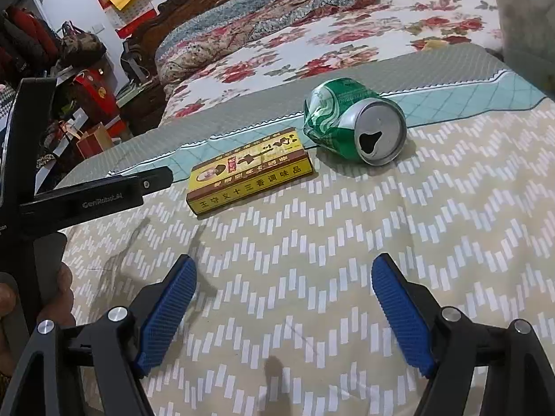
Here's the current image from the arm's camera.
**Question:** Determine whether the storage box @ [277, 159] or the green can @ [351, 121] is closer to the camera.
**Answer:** the green can

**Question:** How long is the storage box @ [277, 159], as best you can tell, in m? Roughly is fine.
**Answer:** around 0.12 meters

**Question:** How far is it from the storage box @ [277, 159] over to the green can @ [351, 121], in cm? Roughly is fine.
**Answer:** around 8 centimeters

